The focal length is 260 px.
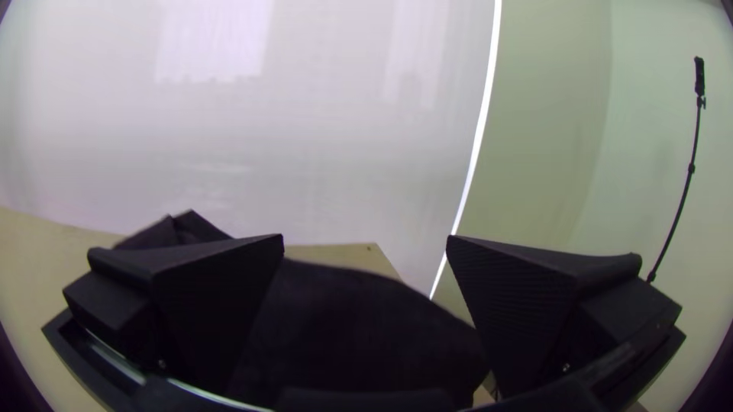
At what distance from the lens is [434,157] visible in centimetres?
60.4

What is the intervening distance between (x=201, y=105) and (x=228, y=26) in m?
0.155

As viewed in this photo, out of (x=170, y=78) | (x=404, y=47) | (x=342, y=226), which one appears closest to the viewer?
(x=170, y=78)

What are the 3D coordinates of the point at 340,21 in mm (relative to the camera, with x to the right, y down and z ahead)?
(-50, -293, 438)

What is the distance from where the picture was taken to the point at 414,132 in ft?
1.856

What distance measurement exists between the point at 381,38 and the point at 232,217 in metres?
0.471

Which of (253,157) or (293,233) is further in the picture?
(293,233)

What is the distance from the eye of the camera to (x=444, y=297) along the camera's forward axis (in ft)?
2.582

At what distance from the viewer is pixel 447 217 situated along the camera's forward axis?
2.234 ft

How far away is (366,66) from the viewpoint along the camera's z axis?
484 mm

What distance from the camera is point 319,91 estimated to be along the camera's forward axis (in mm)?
471

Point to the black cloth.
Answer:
[352,329]

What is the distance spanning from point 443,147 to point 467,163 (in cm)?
9.8

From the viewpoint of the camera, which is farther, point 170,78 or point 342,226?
point 342,226

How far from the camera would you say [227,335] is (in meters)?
0.061

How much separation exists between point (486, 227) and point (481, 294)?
0.784 meters

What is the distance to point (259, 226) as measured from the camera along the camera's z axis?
0.508m

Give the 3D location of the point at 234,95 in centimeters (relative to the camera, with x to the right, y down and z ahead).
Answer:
(-24.0, -14.4, 41.8)
